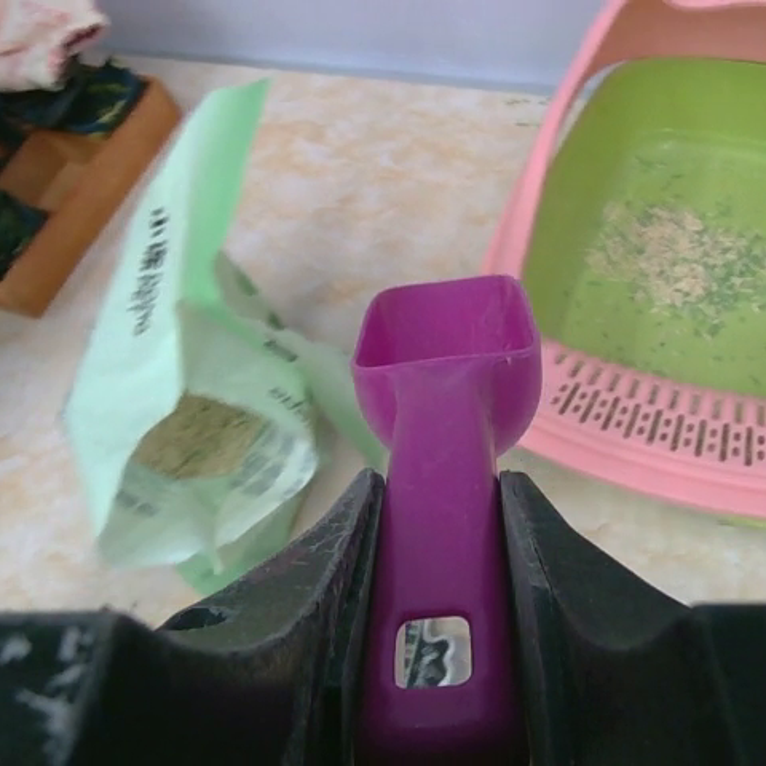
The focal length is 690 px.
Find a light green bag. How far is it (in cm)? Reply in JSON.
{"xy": [203, 383], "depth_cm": 32.0}
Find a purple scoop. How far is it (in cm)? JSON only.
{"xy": [433, 334], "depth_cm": 22.4}
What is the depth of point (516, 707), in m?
0.099
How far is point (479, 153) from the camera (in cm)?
63.7
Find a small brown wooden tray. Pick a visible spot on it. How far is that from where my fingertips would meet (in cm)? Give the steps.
Where the fingertips would meet: pixel (451, 483), depth: about 14.9 cm
Small brown wooden tray: pixel (72, 174), depth: about 67.7 cm
Forward = object depth - fingertip depth = 67.7 - 14.9 = 52.8 cm
Right of the fingertips: about -38.9 cm
Down from the fingertips: about -23.1 cm
Straight-line distance = sqrt(forward^2 + right^2 + down^2) = sqrt(52.8^2 + (-38.9)^2 + (-23.1)^2) = 69.5 cm
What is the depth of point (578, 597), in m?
0.081
